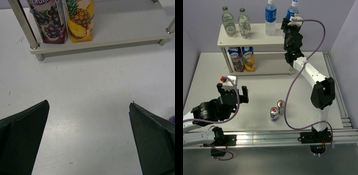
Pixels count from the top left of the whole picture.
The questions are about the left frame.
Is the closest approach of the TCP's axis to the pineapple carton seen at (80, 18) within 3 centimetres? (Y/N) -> N.
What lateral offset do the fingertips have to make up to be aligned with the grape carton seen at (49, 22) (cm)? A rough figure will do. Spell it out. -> Left: eleven centimetres.
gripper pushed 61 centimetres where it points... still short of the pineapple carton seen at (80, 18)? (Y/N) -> N.
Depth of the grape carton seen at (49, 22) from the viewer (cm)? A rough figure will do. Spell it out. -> Thirty-six centimetres.
